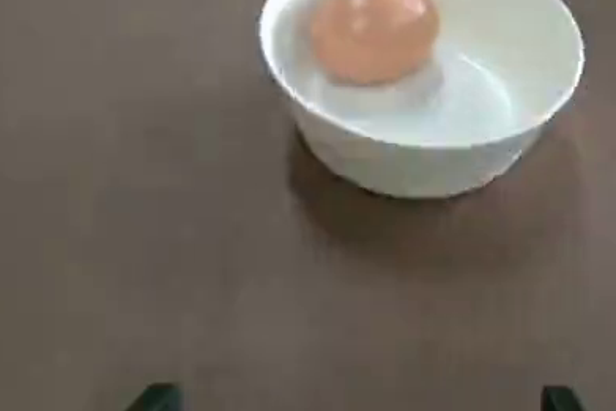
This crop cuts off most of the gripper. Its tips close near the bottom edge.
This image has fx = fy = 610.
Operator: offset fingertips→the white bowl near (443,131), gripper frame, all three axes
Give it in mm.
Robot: 25mm to the right, 64mm up, 110mm forward
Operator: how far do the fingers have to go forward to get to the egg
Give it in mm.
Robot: Approximately 104mm
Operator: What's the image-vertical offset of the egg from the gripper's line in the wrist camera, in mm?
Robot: 106mm up
